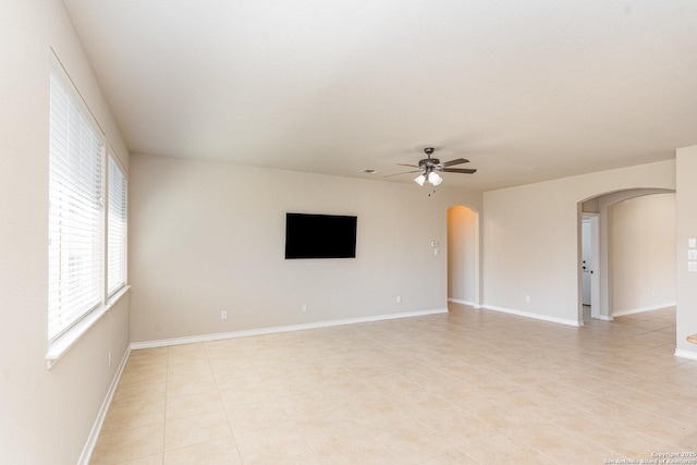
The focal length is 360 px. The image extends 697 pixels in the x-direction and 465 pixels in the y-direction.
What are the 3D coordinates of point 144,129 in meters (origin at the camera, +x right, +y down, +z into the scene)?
(-2.21, -1.12, 3.90)

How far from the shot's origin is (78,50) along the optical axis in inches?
88.4

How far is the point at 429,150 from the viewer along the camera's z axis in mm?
4668

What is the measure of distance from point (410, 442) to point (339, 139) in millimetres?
3167

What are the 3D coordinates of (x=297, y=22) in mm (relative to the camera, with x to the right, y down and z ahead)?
(-288, -1194, 2049)

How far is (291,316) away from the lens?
5.91 m

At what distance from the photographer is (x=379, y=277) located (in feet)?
22.4

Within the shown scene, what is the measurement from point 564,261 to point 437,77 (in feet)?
17.6

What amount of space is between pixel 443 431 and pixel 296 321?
3.55m

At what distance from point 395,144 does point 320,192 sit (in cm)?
212

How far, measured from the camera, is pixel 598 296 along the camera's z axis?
712 centimetres

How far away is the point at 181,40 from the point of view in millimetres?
2238

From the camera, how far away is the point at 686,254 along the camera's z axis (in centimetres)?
462

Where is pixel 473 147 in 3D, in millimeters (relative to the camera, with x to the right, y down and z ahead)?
(1585, -1080, 4586)

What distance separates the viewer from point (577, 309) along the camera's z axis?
639 cm

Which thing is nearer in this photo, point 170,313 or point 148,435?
point 148,435

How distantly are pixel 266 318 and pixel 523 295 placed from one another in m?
5.12

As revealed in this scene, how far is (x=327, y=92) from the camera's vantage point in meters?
2.98

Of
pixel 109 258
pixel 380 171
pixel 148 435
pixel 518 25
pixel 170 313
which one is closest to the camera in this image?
pixel 518 25

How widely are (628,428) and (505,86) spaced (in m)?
2.85

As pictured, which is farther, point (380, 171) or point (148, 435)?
point (380, 171)

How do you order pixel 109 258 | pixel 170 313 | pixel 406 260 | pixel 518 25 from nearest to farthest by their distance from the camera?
pixel 518 25 < pixel 109 258 < pixel 170 313 < pixel 406 260

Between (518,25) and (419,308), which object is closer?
(518,25)
